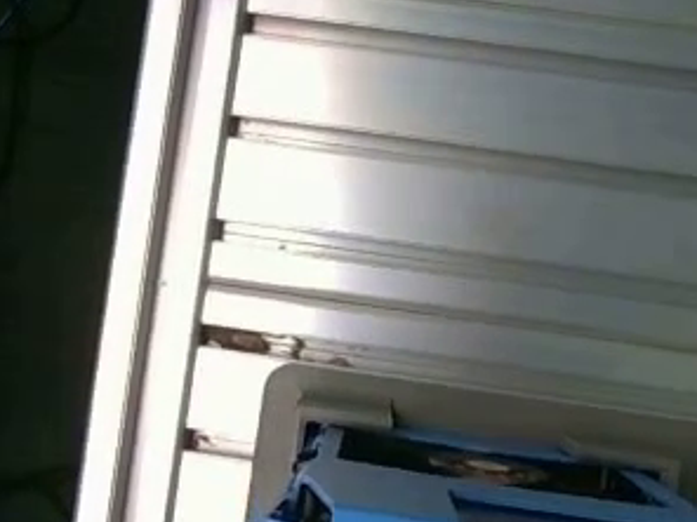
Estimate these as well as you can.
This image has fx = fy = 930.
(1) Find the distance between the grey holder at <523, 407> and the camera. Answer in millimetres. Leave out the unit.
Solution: 342
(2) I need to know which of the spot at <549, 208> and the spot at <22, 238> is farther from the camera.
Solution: spot at <22, 238>
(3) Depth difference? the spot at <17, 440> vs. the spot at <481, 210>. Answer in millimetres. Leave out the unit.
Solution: 842
